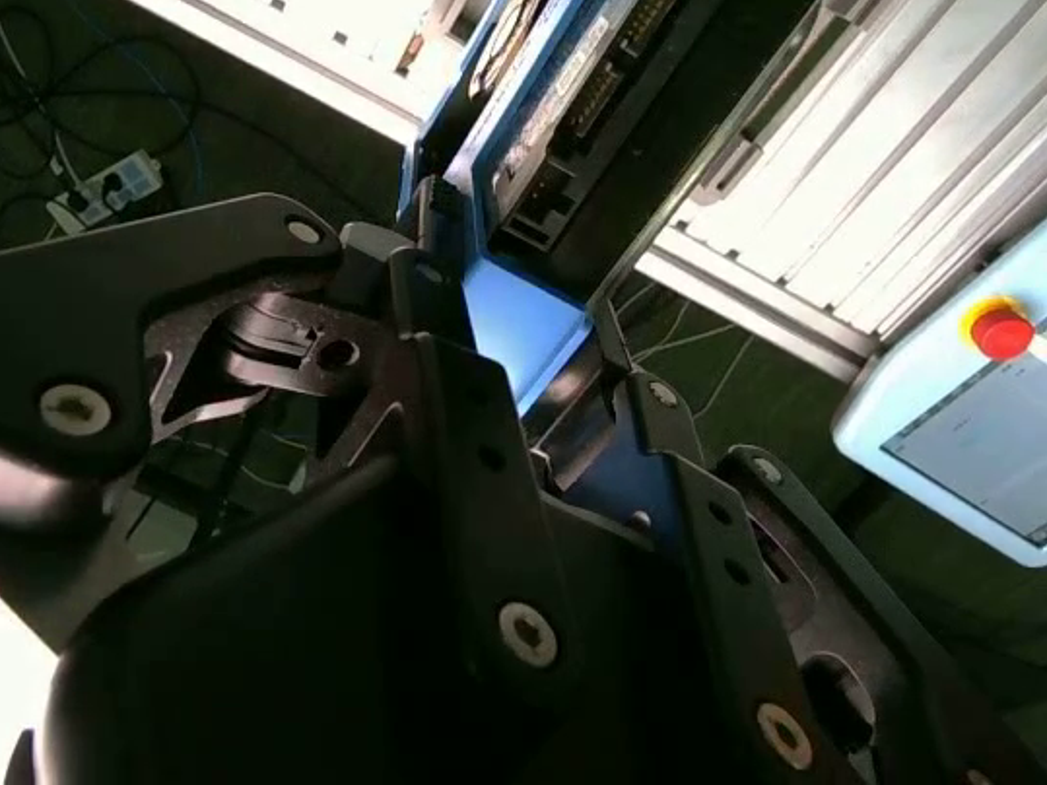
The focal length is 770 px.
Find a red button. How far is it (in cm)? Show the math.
Pixel: (1001, 333)
Edge pixels: (977, 318), (1027, 351)
Span in pixels = sqrt((1027 - 977)**2 + (351 - 318)**2) = 60 px
Physical span ~ 3.3 cm
Distance = focal length * physical span / span in pixels = 770 * 3.3 / 60 = 42.4 cm
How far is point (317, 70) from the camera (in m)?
0.455
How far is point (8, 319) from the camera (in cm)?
7.4
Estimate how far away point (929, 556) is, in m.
1.731
